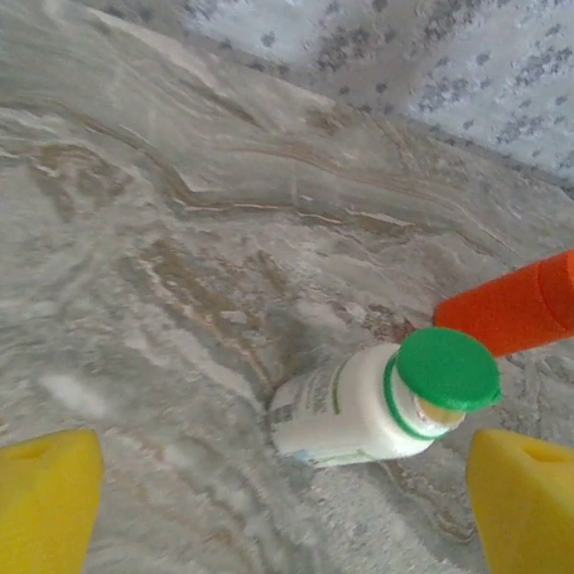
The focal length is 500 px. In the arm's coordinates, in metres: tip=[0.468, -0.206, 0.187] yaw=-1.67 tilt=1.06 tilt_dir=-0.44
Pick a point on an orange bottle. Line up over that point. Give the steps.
Orange bottle: at (530, 308)
Where the gripper would land: (93, 509)
Gap right in the picture ~ 0.228 m
Gap up in the picture ~ 0.118 m
Picture right, in the arm's axes = (cos(yaw), sin(yaw)) = (cos(-1.67), sin(-1.67)) = (-0.099, -0.995)
Picture up, in the arm's axes = (-sin(yaw), cos(yaw)) = (0.995, -0.099)
Move = gap right * picture right + gap up * picture up = 0.228 * (-0.099, -0.995) + 0.118 * (0.995, -0.099) = (0.095, -0.239) m
New position = tip + move = (0.468, -0.206) + (0.095, -0.239) = (0.563, -0.445) m
Distance to move = sqrt(0.095**2 + (-0.239)**2) = 0.257 m
Lined up to begin with (within 0.02 m)? 0.257 >= 0.02, so no
